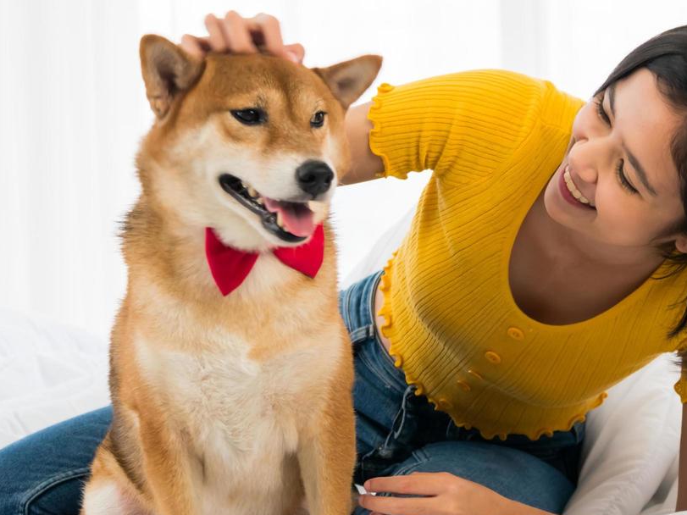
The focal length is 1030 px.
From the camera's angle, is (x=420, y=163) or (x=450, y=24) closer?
(x=420, y=163)

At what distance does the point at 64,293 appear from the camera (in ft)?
14.1

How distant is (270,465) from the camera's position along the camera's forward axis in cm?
128

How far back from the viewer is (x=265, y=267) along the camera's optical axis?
49.3 inches

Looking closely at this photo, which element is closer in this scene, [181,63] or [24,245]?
[181,63]

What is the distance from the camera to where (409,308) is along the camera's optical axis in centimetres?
158

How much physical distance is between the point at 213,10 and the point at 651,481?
9.82ft

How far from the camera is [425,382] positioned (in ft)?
5.17

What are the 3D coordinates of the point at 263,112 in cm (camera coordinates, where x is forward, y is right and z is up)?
(120, -9, 17)

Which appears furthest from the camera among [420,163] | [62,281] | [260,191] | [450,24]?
[62,281]

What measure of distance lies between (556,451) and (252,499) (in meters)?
0.60

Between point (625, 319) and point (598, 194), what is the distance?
0.94 feet

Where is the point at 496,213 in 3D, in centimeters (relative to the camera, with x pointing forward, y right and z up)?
(144, 22, 6)

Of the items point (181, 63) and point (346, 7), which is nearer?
point (181, 63)

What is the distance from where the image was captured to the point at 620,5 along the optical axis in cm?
321

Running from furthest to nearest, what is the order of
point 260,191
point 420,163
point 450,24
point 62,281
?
point 62,281
point 450,24
point 420,163
point 260,191

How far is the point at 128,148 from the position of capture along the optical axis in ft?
13.9

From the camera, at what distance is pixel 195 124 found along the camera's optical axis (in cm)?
121

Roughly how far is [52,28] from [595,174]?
11.3 feet

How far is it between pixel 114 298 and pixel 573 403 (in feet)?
10.0

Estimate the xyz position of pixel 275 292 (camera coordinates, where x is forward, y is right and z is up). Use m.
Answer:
(1.25, -0.08, -0.04)

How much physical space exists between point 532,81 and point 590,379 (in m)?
0.45

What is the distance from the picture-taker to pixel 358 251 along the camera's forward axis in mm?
3783
